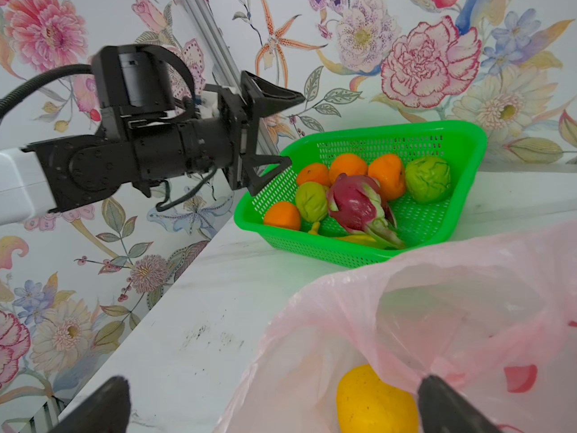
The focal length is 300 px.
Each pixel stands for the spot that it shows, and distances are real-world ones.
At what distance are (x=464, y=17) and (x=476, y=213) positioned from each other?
0.262 meters

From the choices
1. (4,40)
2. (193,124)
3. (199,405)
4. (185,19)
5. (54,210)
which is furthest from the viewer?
(185,19)

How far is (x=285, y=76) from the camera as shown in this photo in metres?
0.691

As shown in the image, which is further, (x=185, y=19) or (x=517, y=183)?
(x=185, y=19)

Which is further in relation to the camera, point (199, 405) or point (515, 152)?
point (515, 152)

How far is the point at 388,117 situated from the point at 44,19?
647 mm

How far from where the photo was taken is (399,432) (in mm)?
270

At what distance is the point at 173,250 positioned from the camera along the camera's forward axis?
72.5 cm

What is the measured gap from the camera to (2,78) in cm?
47.1

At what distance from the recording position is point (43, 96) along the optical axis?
512mm

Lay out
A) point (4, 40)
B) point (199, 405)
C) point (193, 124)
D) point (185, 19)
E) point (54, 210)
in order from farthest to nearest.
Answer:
point (185, 19) > point (4, 40) > point (199, 405) > point (193, 124) > point (54, 210)

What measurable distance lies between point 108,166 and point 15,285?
1.444ft

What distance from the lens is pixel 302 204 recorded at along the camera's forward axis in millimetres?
569

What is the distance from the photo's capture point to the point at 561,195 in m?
0.428

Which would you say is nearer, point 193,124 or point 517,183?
point 193,124

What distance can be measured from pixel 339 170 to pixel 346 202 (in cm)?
11.7

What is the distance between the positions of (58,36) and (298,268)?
0.579 m

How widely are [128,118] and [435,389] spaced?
1.034ft

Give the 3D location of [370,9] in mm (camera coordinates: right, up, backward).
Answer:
(133, 317, -507)

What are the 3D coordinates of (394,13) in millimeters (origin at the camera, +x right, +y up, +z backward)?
(166, 300, -493)

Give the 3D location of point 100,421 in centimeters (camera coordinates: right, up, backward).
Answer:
(-5.1, -5.1, -7.6)

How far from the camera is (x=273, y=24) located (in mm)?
624

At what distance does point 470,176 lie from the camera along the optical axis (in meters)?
0.386
